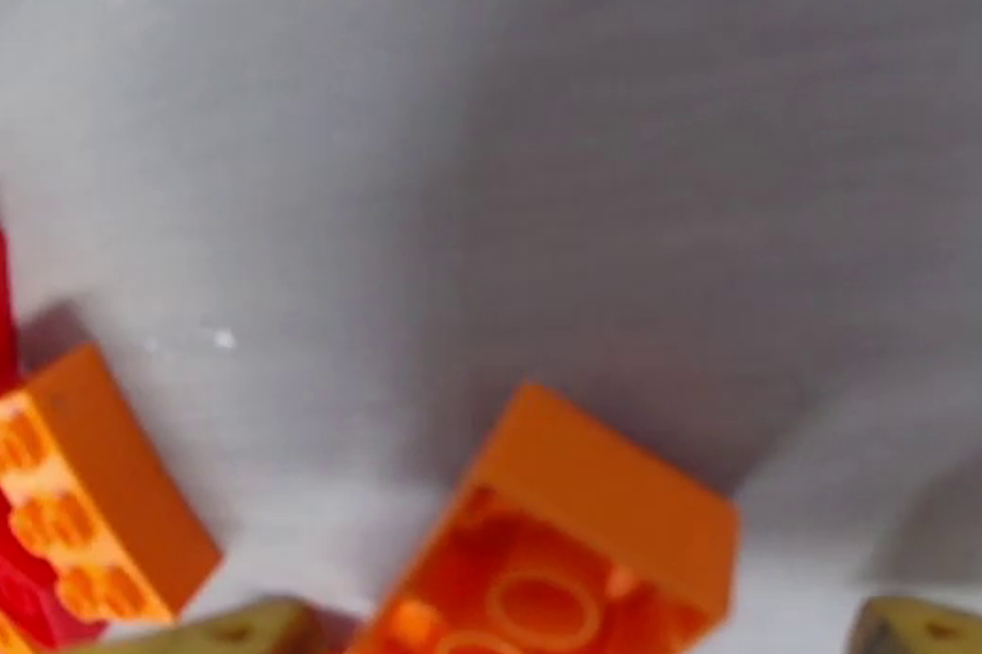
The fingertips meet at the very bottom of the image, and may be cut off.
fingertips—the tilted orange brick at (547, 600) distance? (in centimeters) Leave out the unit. 1.2
